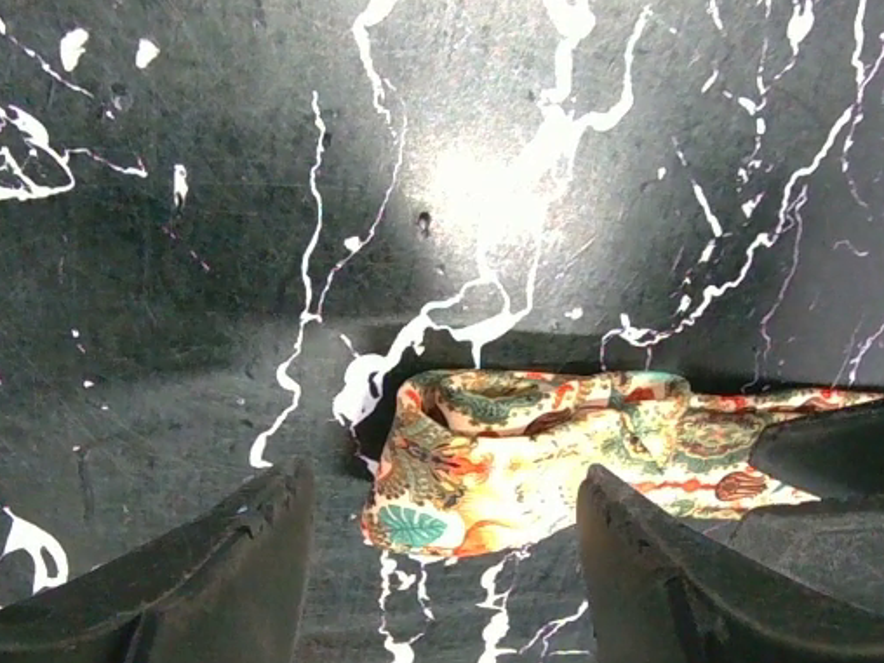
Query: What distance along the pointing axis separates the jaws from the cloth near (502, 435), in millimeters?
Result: 20 millimeters
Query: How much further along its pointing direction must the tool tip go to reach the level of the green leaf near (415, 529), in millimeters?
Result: 5 millimeters
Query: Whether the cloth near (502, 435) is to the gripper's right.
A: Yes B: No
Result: A
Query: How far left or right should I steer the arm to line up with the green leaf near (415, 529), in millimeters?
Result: 7 millimeters left
